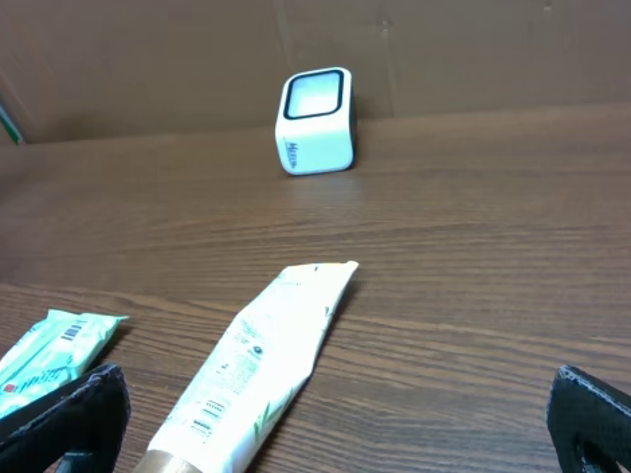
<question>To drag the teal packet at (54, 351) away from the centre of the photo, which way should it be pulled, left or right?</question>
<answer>Left</answer>
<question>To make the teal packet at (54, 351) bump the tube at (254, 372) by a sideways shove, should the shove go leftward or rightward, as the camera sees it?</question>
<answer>Rightward</answer>
